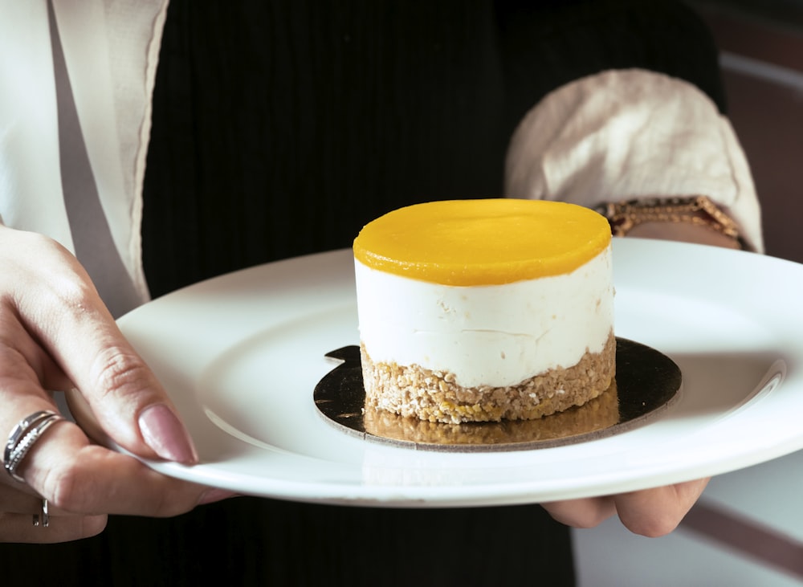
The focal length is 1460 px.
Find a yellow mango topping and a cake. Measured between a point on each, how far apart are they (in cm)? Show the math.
Yellow mango topping: at (482, 242), depth ≈ 45.5 cm
Cake: at (486, 309), depth ≈ 44.5 cm
Offset across the image ≈ 2.1 cm
Depth offset = 45.5 − 44.5 = 1.0 cm
Straight-line distance = √(offset across the image² + depth offset²) = √(2.1² + 1.0²) = 2.3 cm
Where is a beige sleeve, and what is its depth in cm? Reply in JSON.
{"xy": [630, 146], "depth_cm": 64.3}
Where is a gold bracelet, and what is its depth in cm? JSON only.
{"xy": [670, 215], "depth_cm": 62.2}
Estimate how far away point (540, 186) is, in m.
0.643
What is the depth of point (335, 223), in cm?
64.6
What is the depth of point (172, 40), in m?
0.576
